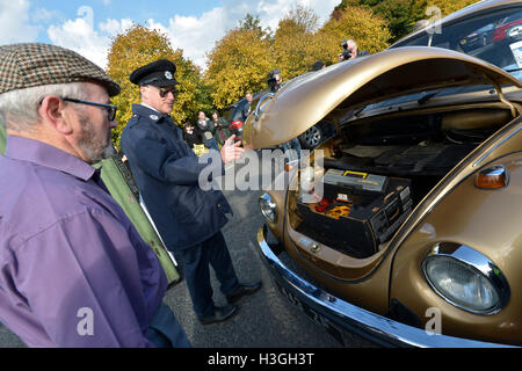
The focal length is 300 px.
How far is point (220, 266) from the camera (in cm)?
209.0
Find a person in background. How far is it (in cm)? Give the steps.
Position in the image: (181, 191)
Edge pixels: (142, 66), (225, 319)
Span in the image = sqrt((225 - 142)^2 + (319 - 66)^2) = 266 px
Real span ≈ 160.1 cm
Depth = focal length * real span / span in the image = 300 * 160.1 / 266 = 180.6 cm
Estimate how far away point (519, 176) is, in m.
1.161
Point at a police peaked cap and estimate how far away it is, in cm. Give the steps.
Position in the image: (156, 74)
Edge pixels: (129, 78), (175, 71)
Span in the image = sqrt((175 - 129)^2 + (78 - 71)^2) = 47 px
Real span ≈ 28.1 cm
Depth = focal length * real span / span in the image = 300 * 28.1 / 47 = 179.4 cm
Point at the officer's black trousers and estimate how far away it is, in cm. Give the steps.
Position in the image: (202, 271)
Edge pixels: (202, 317), (212, 235)
Span in the image = sqrt((212 - 202)^2 + (317 - 235)^2) = 83 px
Real span ≈ 53.4 cm
Depth = focal length * real span / span in the image = 300 * 53.4 / 83 = 193.0 cm
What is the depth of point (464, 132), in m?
1.818
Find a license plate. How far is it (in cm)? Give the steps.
Position in the image: (313, 315)
Edge pixels: (276, 283), (346, 343)
Span in the image = sqrt((346 - 276)^2 + (343 - 283)^2) = 92 px
Real span ≈ 43.1 cm
Depth = focal length * real span / span in the image = 300 * 43.1 / 92 = 140.5 cm
